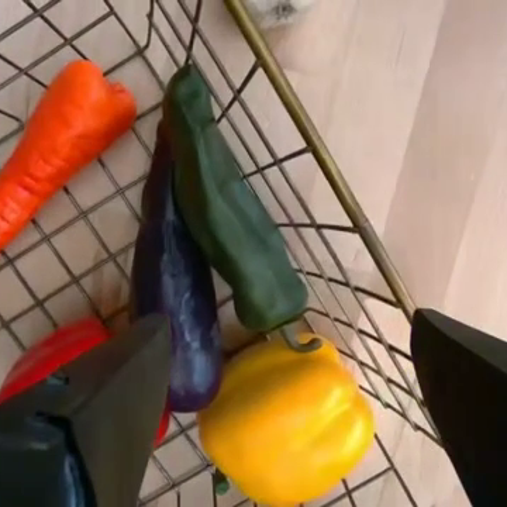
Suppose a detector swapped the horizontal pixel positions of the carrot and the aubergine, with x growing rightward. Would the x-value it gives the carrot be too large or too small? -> Too large
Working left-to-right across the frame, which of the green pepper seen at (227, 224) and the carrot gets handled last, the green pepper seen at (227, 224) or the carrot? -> The green pepper
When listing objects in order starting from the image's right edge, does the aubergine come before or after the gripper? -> After
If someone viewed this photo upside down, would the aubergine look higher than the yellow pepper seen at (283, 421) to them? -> No
